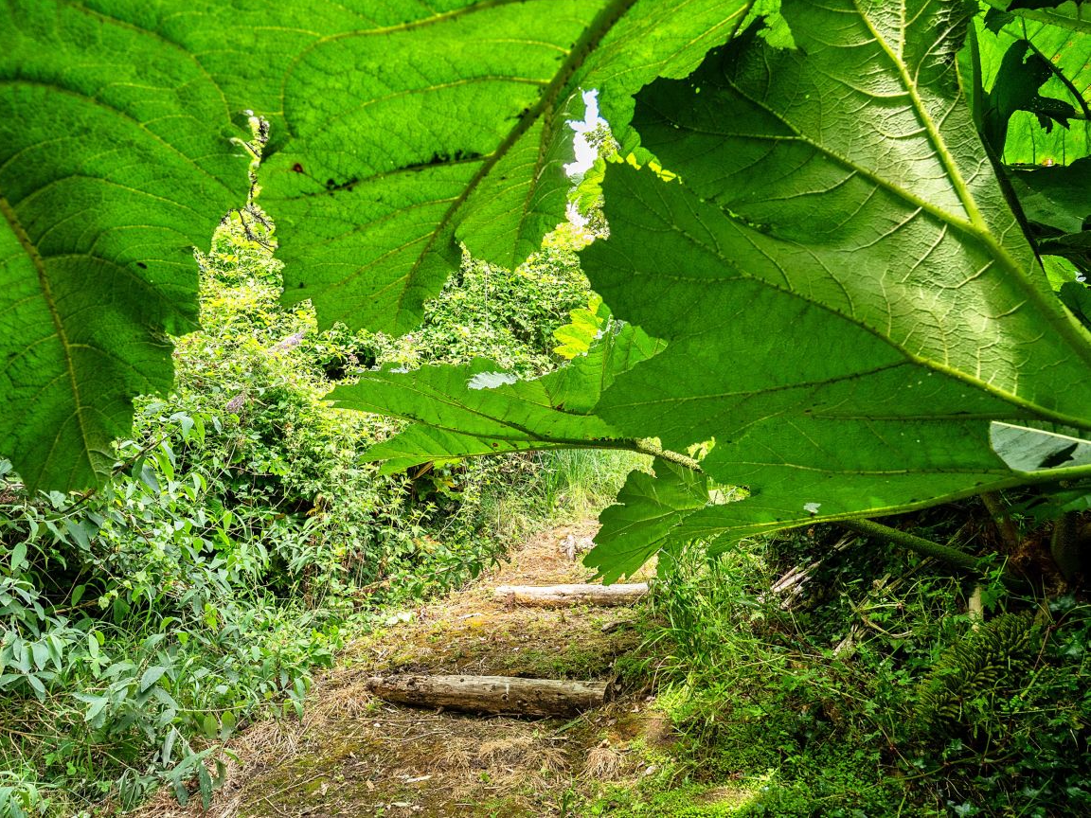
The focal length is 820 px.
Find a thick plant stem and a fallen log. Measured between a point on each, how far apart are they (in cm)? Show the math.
Thick plant stem: at (913, 542), depth ≈ 156.2 cm
Fallen log: at (494, 694), depth ≈ 373.7 cm
Gap in the image plane ≈ 132.2 cm
Depth gap = 373.7 − 156.2 = 217.5 cm
Distance = √(gap in the image plane² + depth gap²) = √(132.2² + 217.5²) = 254.5 cm
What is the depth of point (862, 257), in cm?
68.3
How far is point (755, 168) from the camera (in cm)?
68.2
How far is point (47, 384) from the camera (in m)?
0.637
